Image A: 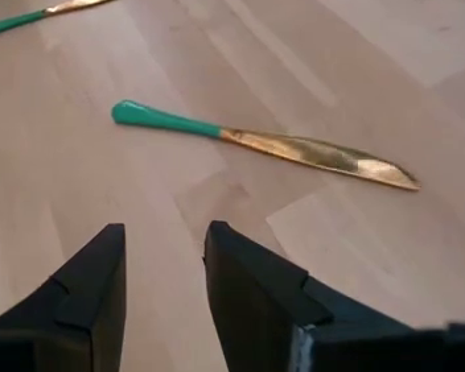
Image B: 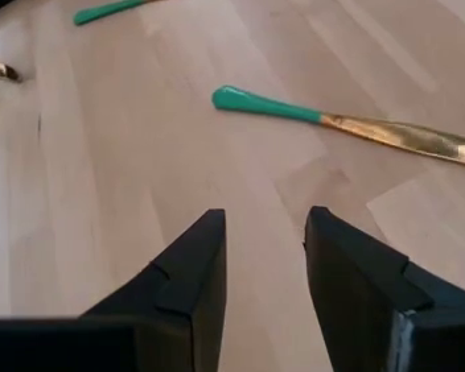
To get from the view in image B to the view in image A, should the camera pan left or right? Right
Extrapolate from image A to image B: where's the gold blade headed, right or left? Right
